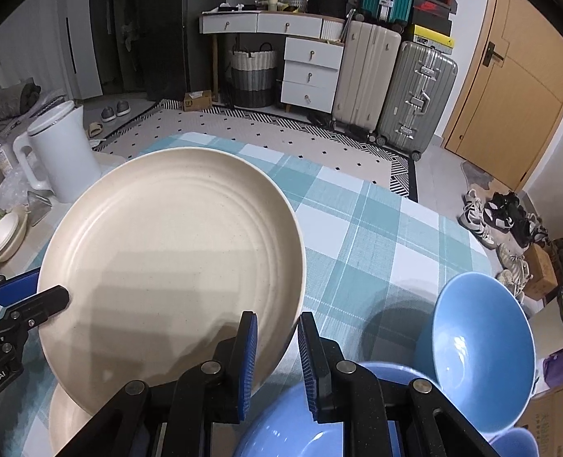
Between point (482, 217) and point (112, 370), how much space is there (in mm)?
1763

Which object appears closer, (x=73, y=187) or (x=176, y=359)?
(x=176, y=359)

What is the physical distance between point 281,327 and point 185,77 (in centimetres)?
222.4

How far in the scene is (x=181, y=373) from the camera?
4.82 inches

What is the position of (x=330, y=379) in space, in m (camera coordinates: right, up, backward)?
(0.016, -0.047, -0.068)

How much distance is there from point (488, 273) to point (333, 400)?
1.525 feet

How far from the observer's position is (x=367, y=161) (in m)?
1.462

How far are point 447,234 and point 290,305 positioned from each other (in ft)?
1.319

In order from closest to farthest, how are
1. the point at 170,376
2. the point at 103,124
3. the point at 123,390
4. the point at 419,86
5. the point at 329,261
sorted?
the point at 123,390, the point at 170,376, the point at 329,261, the point at 419,86, the point at 103,124

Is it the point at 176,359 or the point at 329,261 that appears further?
the point at 329,261

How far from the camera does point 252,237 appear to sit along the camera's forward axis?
0.528ft

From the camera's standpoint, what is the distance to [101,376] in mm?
109

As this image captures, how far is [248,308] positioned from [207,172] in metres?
0.098

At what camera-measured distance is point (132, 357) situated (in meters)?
0.122

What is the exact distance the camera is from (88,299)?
134 mm

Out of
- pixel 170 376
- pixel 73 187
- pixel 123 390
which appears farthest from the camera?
pixel 73 187

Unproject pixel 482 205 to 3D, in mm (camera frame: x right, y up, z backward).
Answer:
(1415, 212, -1349)

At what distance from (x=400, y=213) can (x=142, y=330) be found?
0.421m

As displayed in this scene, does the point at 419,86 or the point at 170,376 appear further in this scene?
the point at 419,86

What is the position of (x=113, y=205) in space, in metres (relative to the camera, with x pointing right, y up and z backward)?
(-0.130, 0.022, -0.163)

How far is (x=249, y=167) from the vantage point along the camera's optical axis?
16.4cm

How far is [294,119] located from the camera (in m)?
1.759

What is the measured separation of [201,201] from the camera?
169 millimetres
